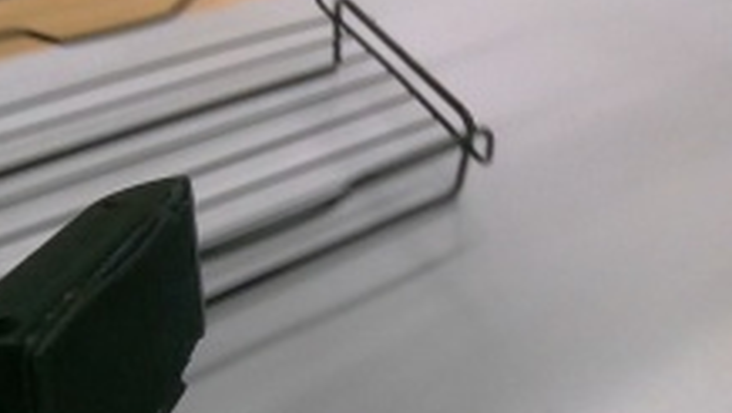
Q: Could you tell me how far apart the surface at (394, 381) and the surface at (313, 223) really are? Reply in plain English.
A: My estimate is 80 mm.
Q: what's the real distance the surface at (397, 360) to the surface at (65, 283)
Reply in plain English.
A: Estimated: 204 mm.
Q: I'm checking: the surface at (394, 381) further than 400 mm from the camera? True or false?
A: False
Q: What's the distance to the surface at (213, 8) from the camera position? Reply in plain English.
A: Looks like 420 mm.
